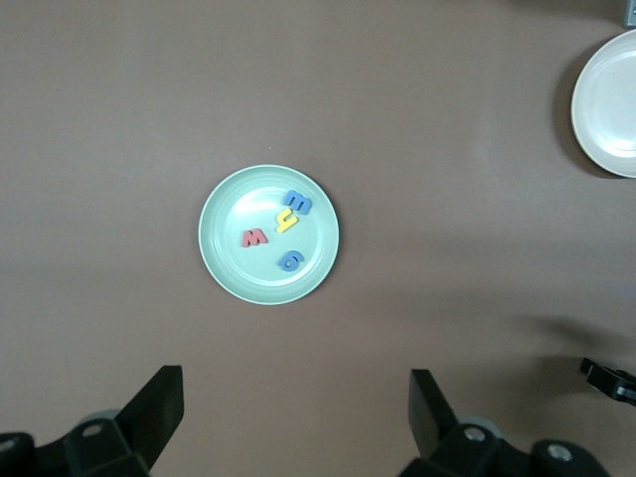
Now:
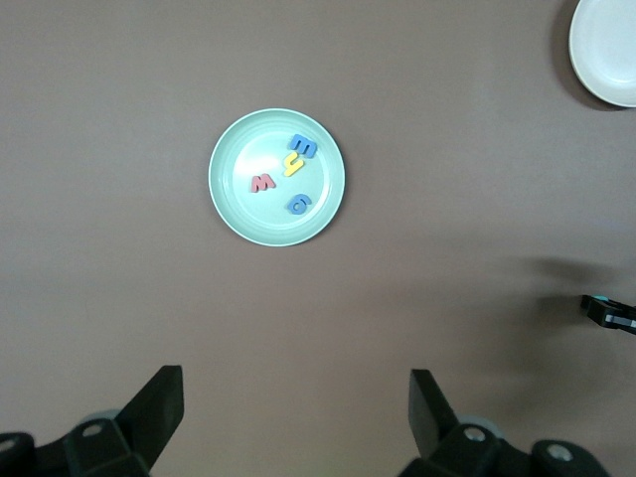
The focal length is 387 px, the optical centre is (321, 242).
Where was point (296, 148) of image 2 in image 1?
[290, 204]
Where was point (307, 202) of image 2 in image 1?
[299, 259]
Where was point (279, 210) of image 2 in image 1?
[271, 266]
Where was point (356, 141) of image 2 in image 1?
[352, 199]
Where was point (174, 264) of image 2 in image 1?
[160, 317]
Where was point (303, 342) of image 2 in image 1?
[290, 402]
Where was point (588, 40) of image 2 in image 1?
[590, 108]
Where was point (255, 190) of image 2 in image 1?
[247, 245]
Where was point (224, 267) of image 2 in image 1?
[211, 322]
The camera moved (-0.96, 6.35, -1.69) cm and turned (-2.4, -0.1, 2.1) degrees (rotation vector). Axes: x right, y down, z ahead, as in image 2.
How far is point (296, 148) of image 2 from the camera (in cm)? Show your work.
Match in image 1: (290, 204)
Lens distortion: small
With the camera's turn undone = (290, 204) rotated by (2.4, 0.1, -2.1) degrees = (289, 189)
Shift in y = 189 - 148 = 41 px
Pixels from centre = 189 - 242 = -53 px
Depth = (focal length * move down - pixels from centre * move ahead) / shift = (387 * 6.35 - (-53) * (-1.69)) / 41 = (2457.45 - 89.57) / 41 = 2367.88 / 41 = 57.8 cm
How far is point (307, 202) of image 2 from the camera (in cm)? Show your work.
Match in image 1: (299, 259)
Lens distortion: small
With the camera's turn undone = (299, 259) rotated by (2.4, 0.1, -2.1) degrees = (300, 244)
Shift in y = 244 - 202 = 42 px
Pixels from centre = 244 - 242 = 2 px
Depth = (focal length * move down - pixels from centre * move ahead) / shift = (387 * 6.35 - 2 * (-1.69)) / 42 = (2457.45 - (-3.38)) / 42 = 2460.83 / 42 = 58.6 cm
